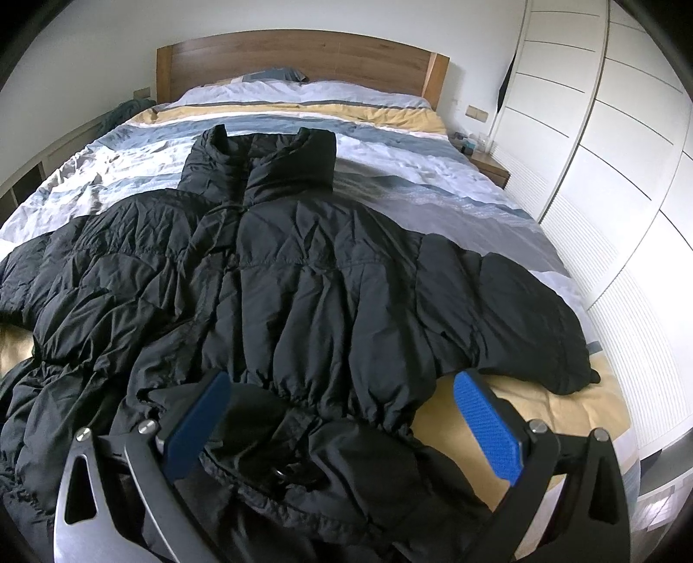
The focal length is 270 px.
which farther the spot at (302, 449) or the spot at (524, 308): The spot at (524, 308)
the spot at (296, 476) → the black puffer jacket at (303, 286) length: 6.9 inches
the spot at (405, 226) range from camera: 17.1 inches
depth at the black puffer jacket at (303, 286): 10.1 inches
